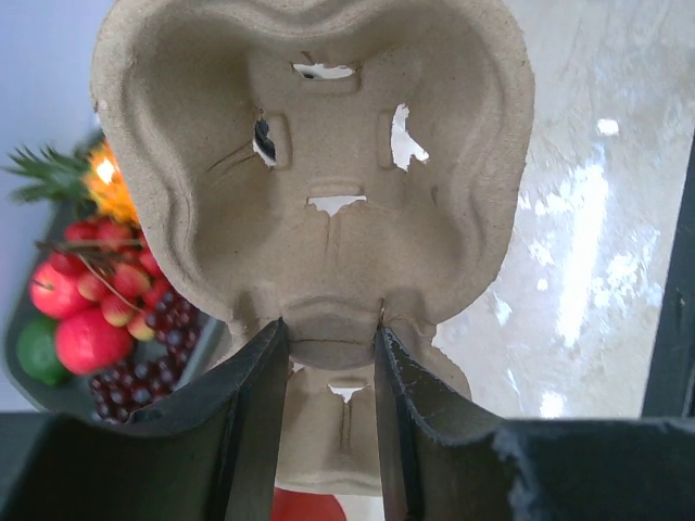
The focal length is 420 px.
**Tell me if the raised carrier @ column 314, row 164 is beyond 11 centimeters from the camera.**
Yes

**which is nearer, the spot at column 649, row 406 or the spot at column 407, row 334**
The spot at column 407, row 334 is nearer.

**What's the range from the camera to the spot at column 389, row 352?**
The camera is 11.3 centimeters from the spot at column 389, row 352.

